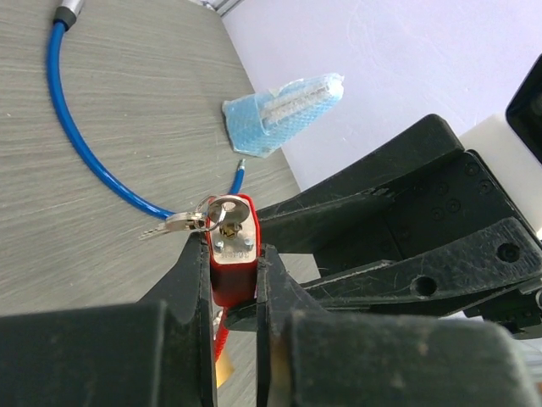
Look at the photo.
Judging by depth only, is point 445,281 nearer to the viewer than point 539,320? yep
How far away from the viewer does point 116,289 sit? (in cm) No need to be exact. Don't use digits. thirty-nine centimetres
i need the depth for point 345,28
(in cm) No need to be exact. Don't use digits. seventy-nine centimetres
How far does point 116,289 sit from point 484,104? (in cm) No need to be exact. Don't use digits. seventy-one centimetres
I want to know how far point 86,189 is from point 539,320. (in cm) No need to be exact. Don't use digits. forty-two centimetres
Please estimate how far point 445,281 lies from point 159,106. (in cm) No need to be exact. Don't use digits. fifty-one centimetres
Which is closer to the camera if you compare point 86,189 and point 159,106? point 86,189
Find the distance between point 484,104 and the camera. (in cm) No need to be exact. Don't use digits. seventy-one centimetres
